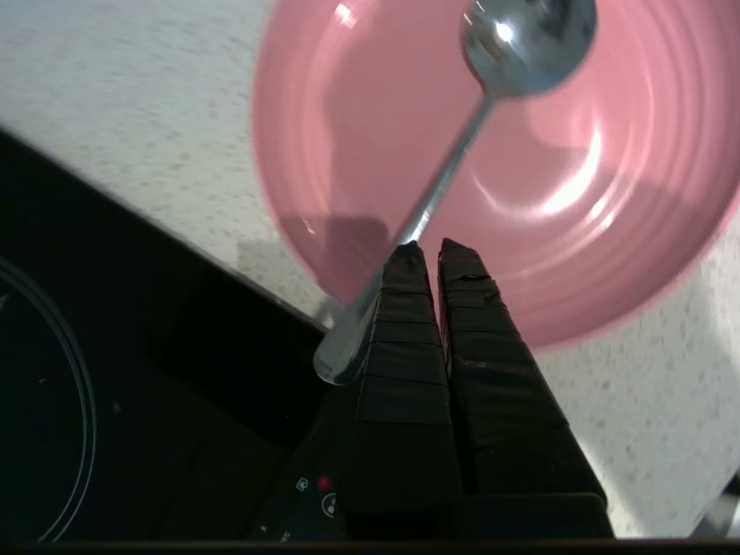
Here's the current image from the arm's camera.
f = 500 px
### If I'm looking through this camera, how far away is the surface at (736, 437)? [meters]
0.208

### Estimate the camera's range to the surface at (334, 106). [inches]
8.7

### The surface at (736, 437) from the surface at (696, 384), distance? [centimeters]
2.8

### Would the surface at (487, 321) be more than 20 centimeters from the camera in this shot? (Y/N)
N

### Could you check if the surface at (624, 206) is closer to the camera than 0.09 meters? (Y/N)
N

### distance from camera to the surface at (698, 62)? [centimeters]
18.3

